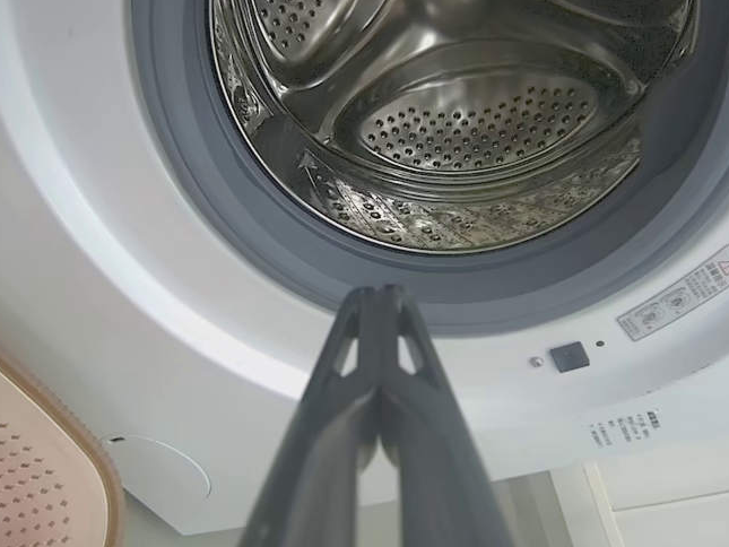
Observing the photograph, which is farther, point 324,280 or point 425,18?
point 425,18

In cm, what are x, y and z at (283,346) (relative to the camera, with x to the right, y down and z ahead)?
(-6.3, 5.6, 43.0)

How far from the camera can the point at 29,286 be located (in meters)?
0.41

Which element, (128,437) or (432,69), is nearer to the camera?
(128,437)

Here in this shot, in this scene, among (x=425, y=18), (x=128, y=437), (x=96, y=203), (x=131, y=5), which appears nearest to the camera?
(x=131, y=5)

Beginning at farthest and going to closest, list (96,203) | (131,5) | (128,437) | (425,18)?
(425,18) > (128,437) > (96,203) > (131,5)

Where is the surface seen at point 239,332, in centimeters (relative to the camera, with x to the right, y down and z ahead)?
(-9.6, 4.6, 42.8)

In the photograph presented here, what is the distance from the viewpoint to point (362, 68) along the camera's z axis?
685 millimetres

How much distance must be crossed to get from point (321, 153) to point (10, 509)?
0.50 m

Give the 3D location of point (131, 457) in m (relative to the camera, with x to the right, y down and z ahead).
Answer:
(-0.220, 0.173, 0.529)

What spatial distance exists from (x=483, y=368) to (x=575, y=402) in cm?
7.0

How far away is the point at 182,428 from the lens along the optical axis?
48.6cm

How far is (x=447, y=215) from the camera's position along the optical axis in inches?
28.42

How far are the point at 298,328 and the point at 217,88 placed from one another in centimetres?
18.2

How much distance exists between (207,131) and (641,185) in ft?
0.91

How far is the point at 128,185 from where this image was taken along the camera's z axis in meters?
0.37

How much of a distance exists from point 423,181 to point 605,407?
0.44m

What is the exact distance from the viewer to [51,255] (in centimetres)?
38.9

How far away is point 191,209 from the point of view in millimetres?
373

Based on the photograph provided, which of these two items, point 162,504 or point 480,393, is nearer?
point 480,393

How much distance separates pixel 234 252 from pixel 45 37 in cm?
16.7

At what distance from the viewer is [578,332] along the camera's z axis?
0.38m

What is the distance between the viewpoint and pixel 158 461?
525mm
